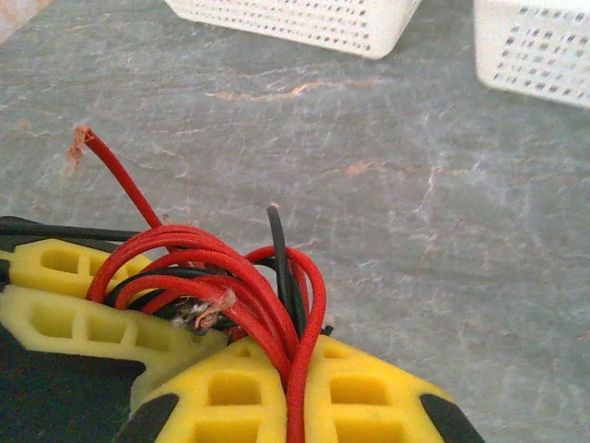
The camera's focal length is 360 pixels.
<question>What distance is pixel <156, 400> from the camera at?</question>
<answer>Estimated at 0.062 m.</answer>
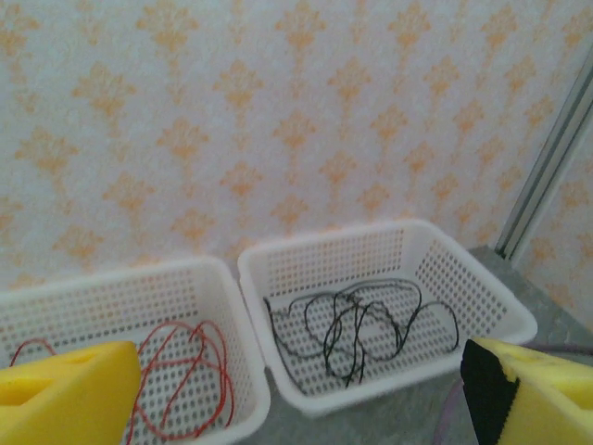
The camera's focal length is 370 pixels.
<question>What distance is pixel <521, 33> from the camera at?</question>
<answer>Estimated at 0.503 m.</answer>
